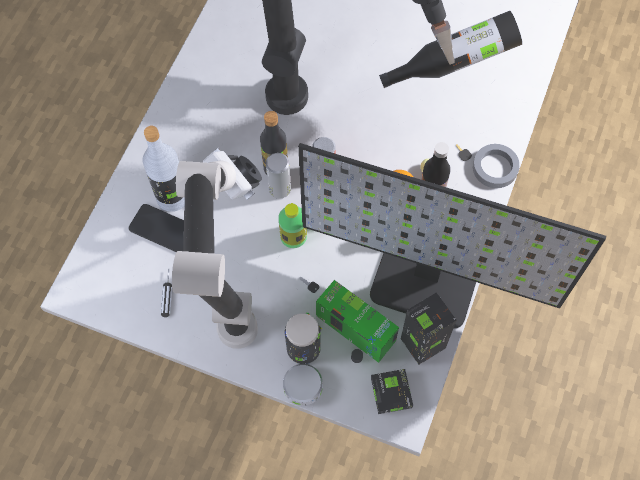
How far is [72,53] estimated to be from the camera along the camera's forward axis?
3.267m

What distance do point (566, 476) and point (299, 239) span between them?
1.138 meters

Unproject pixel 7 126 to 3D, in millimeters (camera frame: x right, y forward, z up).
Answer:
(-1046, 3148, 380)

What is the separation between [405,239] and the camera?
1.949 m

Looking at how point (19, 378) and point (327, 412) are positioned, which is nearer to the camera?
point (327, 412)

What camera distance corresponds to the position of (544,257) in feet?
5.932

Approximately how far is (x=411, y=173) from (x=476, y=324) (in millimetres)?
780

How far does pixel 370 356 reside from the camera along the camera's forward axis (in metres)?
2.058

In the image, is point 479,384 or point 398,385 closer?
point 398,385

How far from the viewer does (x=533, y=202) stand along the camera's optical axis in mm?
3022

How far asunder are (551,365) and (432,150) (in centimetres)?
89.6

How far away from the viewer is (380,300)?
2.104m

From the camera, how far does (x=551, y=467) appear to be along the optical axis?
8.786 ft

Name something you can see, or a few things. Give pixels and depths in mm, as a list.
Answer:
- bottle (292,226): 2072 mm
- box (356,321): 1993 mm

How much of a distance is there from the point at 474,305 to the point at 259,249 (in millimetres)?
956

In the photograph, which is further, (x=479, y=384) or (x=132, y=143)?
(x=479, y=384)

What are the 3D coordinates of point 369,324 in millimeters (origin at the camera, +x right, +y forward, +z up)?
(105, 1990, -179)

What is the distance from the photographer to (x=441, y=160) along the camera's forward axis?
2028 millimetres
